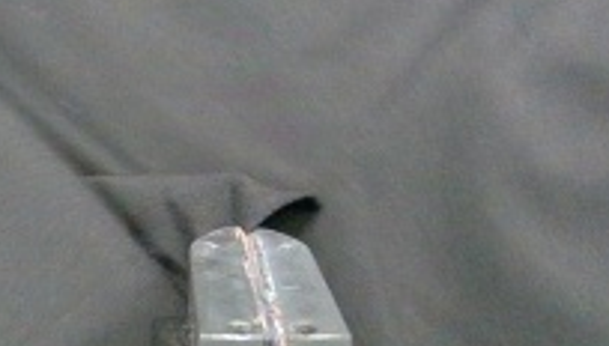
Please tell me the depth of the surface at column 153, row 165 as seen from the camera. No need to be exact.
The camera is 15 centimeters from the surface at column 153, row 165.

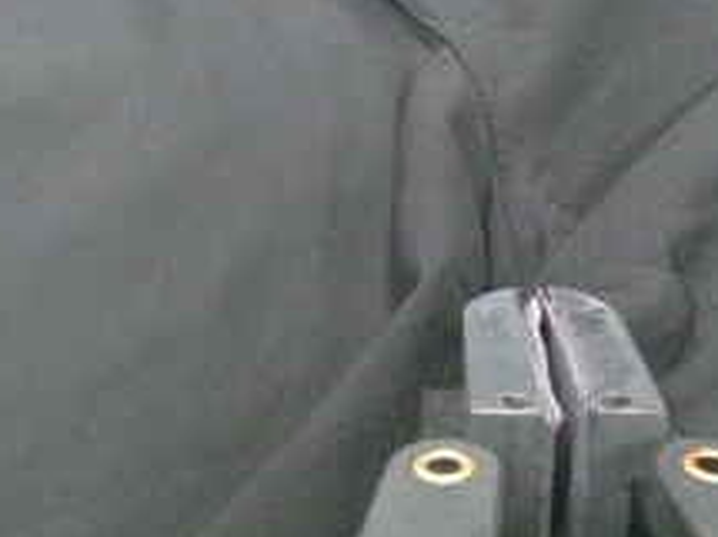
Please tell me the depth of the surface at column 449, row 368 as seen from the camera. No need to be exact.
The camera is 13 centimeters from the surface at column 449, row 368.

